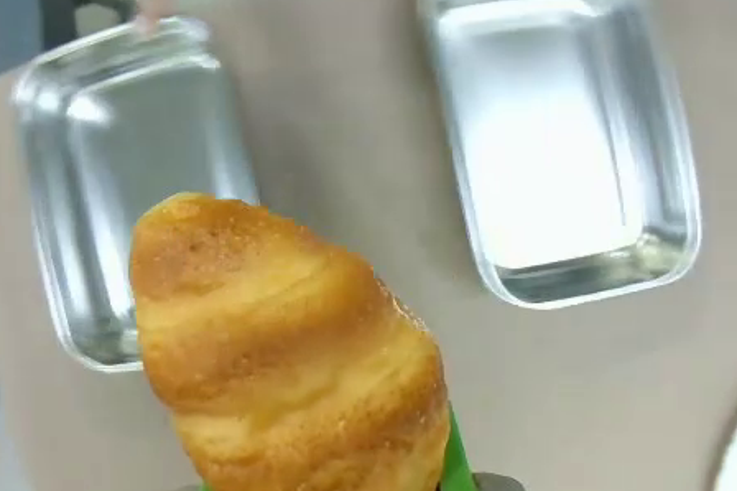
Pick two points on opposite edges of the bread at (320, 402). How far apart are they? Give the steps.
Real size ≈ 5.2 cm
Opposite edges: (194, 465), (436, 345)
Size in pixels = √((436 - 194)² + (465 - 345)²) = 270 px
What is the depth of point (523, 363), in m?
0.35
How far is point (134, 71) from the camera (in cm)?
34.8
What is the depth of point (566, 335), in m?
0.35
